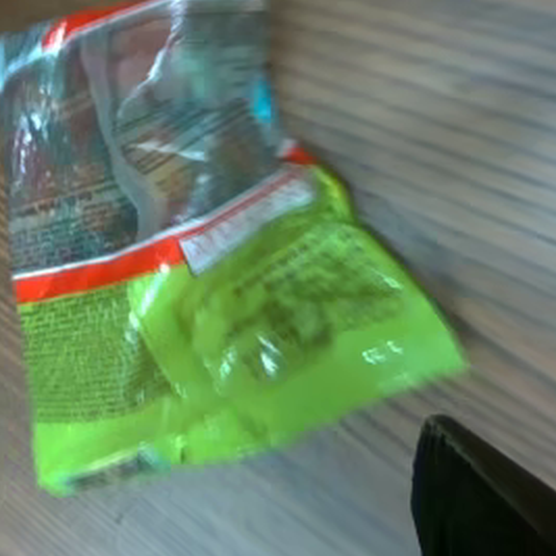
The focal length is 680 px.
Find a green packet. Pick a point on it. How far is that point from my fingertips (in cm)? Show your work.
Where the fingertips would meet: at (196, 451), depth ≈ 9.5 cm
Green packet: at (230, 319), depth ≈ 19.5 cm
Ahead = object depth − fingertip depth = 19.5 − 9.5 = 10.0 cm
Right of the fingertips ≈ 0.9 cm
Down from the fingertips ≈ -0.1 cm
Distance = √(ahead² + right² + down²) = √(10.0² + 0.9² + (-0.1)²) = 10.0 cm
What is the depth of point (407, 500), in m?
0.205
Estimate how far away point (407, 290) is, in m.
0.191
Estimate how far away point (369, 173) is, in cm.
20.8
